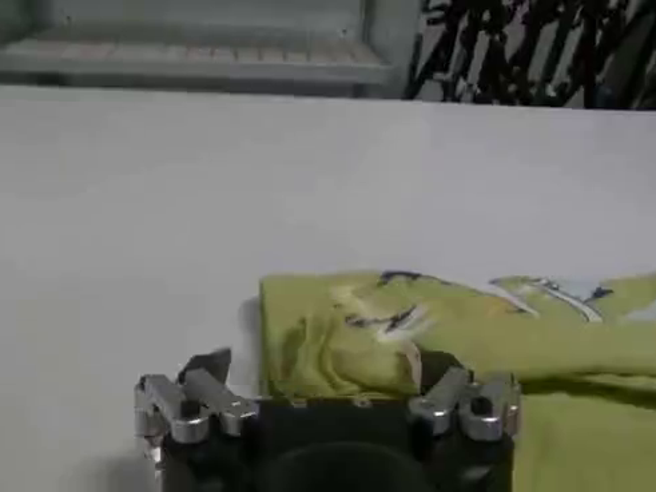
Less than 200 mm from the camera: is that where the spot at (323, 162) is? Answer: nope
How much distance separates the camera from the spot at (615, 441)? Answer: 202 mm
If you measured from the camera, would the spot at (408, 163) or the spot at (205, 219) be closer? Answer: the spot at (205, 219)
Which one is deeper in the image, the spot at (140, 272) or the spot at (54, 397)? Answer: the spot at (140, 272)
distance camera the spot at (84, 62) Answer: 919 mm
